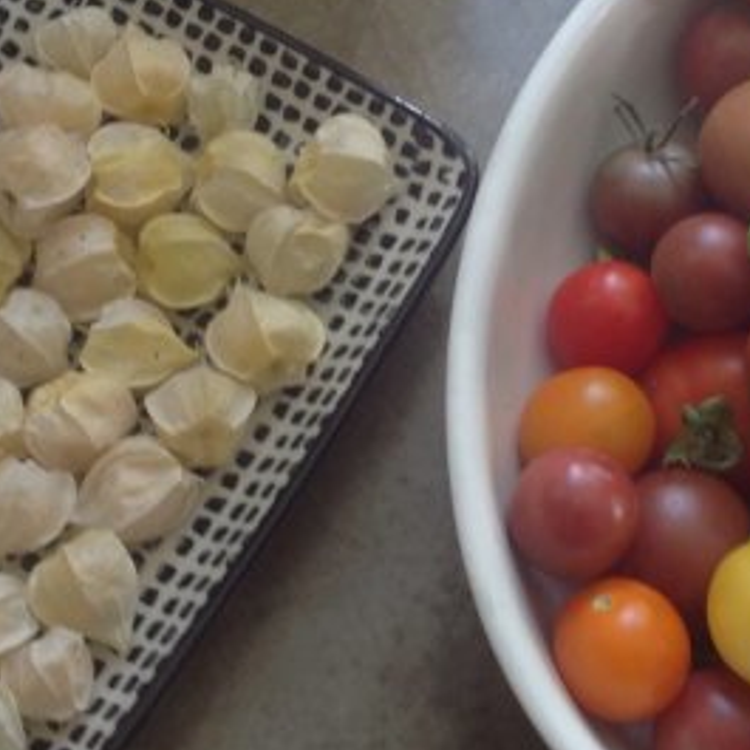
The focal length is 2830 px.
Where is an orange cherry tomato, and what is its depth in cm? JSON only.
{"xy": [621, 649], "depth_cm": 60.8}
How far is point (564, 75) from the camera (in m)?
0.664
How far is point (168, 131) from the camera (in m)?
0.715
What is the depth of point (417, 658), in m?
0.675
